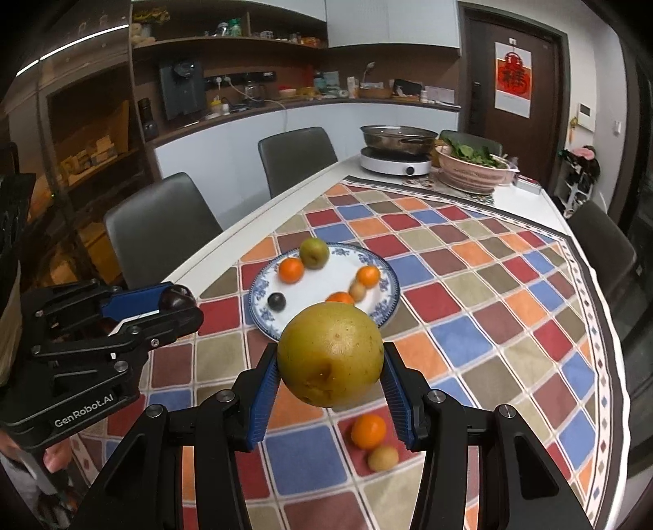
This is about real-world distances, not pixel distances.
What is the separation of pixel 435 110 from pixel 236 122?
1.34 meters

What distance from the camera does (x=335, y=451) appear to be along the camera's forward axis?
0.20 meters

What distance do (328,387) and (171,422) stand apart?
0.06 meters

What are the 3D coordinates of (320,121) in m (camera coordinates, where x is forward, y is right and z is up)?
(1.425, -0.064, 1.054)

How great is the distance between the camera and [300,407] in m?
0.24

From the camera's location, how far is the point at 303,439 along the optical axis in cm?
21.3

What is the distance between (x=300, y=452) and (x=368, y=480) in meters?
0.07

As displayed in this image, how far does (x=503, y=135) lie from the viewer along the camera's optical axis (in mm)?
1509

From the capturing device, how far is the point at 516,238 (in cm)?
45.7

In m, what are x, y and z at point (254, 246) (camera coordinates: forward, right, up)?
(0.470, -0.147, 0.066)

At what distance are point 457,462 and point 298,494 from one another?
20.4 cm

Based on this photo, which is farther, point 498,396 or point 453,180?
point 453,180

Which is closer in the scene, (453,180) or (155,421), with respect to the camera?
(155,421)

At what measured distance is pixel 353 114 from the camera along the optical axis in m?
1.65

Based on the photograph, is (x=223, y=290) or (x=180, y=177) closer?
(x=223, y=290)

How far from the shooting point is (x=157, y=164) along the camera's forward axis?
27.45 inches

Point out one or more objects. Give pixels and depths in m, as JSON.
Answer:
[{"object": "large yellow-green round pear", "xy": [332, 359], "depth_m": 0.088}, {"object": "small pale yellow fruit", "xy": [384, 458], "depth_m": 0.175}, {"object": "checkered multicolour tablecloth", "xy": [490, 310], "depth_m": 0.315}]

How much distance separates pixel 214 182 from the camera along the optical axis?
3.132 ft
